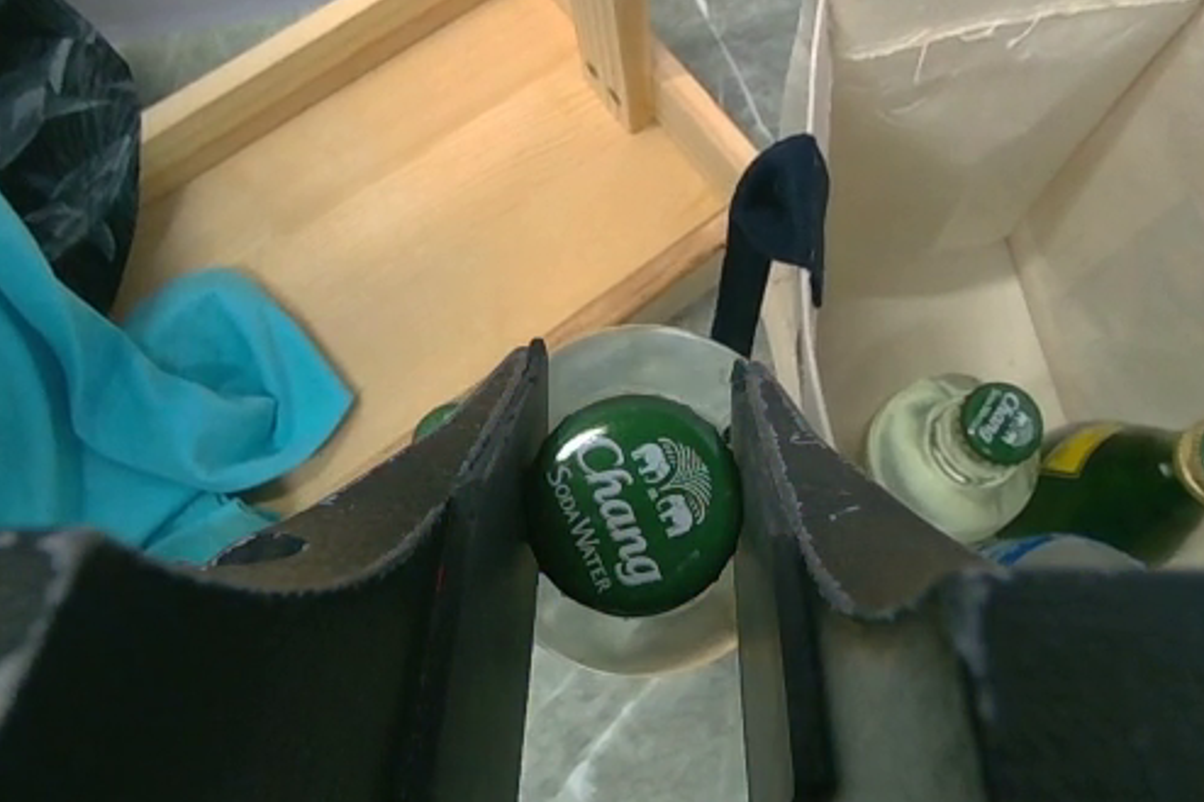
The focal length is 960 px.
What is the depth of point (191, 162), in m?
0.505
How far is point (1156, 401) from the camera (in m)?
0.409
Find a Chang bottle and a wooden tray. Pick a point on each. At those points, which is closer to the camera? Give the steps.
Chang bottle: at (951, 447), depth ≈ 32.3 cm
Wooden tray: at (415, 162), depth ≈ 52.2 cm
Compare the depths: 32.3 < 52.2
Answer: Chang bottle
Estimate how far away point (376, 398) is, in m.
0.476
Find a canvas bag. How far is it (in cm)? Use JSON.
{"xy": [1154, 174], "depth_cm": 36.0}
